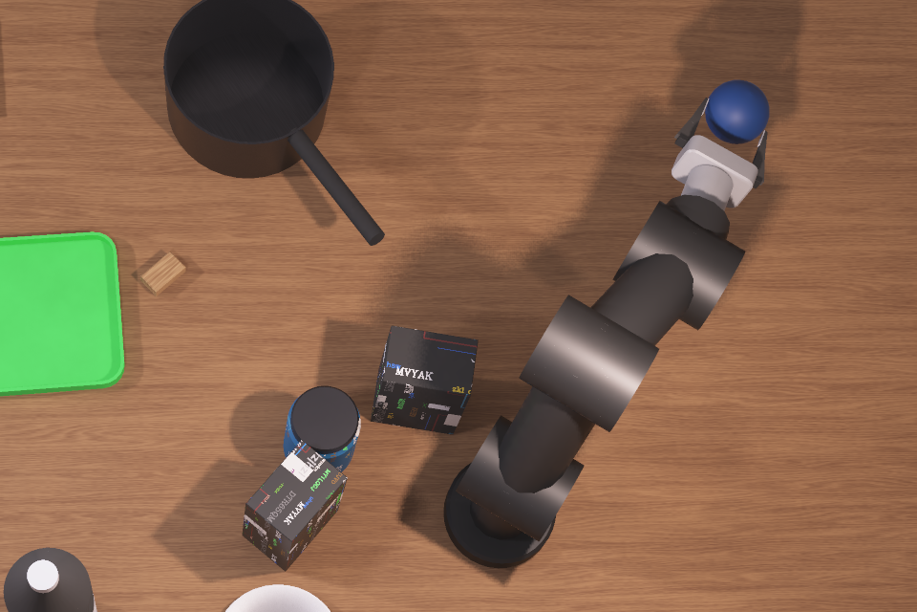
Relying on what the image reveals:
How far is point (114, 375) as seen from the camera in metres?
2.52

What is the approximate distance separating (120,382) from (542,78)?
25.58 inches

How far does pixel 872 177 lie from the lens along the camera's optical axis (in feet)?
8.93

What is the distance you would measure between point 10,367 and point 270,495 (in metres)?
0.39

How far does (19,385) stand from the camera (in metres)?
2.51

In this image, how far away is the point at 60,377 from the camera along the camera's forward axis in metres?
2.52

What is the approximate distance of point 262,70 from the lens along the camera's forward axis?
8.742ft

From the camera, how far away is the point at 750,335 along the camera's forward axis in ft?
8.65

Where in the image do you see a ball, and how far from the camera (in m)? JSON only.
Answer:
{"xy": [736, 112], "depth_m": 2.420}

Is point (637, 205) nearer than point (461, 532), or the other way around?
point (461, 532)

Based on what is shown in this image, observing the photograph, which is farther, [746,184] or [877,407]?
[877,407]

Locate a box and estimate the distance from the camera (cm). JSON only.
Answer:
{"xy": [293, 505], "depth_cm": 233.8}

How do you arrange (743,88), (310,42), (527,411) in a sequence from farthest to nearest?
1. (310,42)
2. (743,88)
3. (527,411)

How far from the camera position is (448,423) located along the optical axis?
8.225 feet

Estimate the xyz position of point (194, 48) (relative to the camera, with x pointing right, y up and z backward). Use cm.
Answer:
(-32.4, 31.6, -265.6)

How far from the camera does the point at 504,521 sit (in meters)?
2.40

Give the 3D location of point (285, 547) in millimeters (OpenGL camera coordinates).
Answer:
(-190, -264, -2371)

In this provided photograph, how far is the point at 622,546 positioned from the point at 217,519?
1.550 feet

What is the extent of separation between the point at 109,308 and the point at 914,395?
3.201 ft
